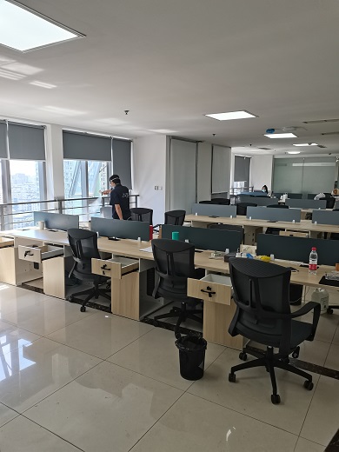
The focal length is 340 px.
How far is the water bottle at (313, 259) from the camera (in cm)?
291.9
